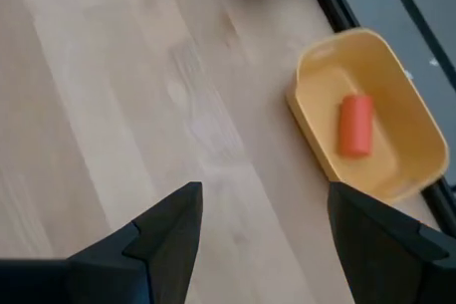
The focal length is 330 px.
Lining my fingers up with the yellow bowl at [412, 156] takes a sideways move of 165 mm right.
The separation between the fingertips and the orange block measures 236 mm.
